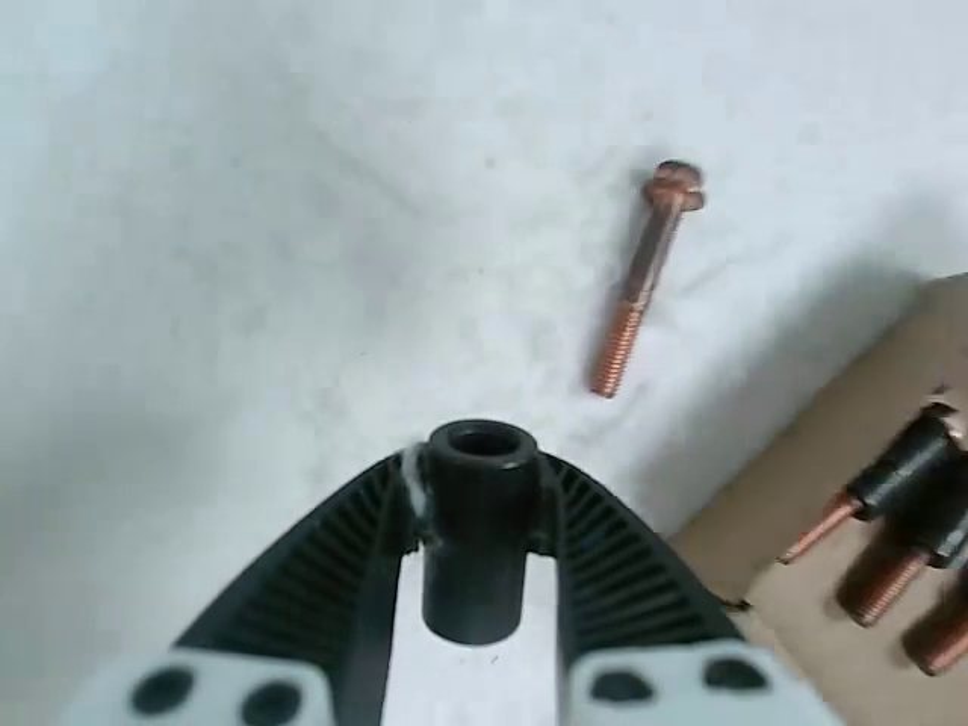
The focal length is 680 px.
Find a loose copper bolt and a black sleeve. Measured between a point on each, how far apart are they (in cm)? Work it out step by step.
Loose copper bolt: pixel (643, 279), depth ≈ 19.5 cm
Black sleeve: pixel (481, 530), depth ≈ 11.7 cm
Difference across the image ≈ 6.9 cm
Depth difference = 19.5 − 11.7 = 7.8 cm
Total distance = √(difference across the image² + depth difference²) = √(6.9² + 7.8²) = 10.4 cm
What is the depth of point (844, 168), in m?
0.22
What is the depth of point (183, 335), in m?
0.18
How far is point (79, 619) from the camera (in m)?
0.17
